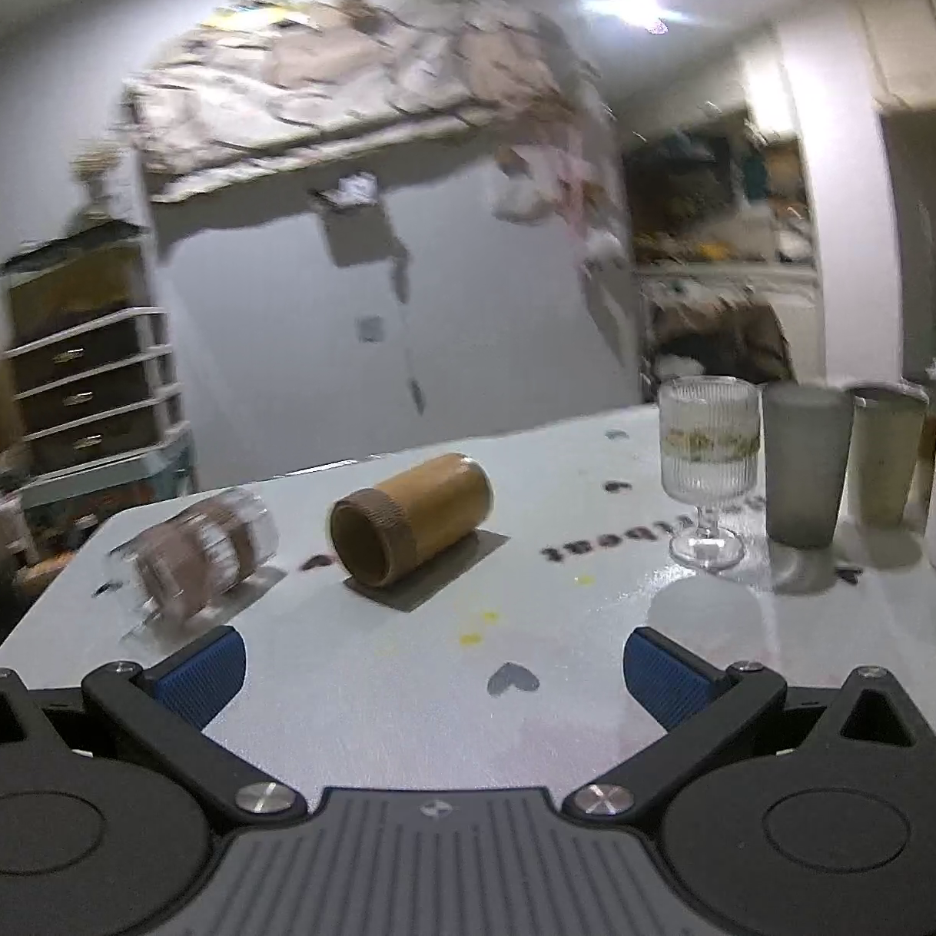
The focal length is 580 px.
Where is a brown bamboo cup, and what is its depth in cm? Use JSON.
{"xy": [386, 528], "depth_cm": 39.3}
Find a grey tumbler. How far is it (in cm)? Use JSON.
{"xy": [809, 420], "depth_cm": 33.0}
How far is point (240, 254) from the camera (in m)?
1.153
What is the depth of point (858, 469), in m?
0.372
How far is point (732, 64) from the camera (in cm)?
172.7
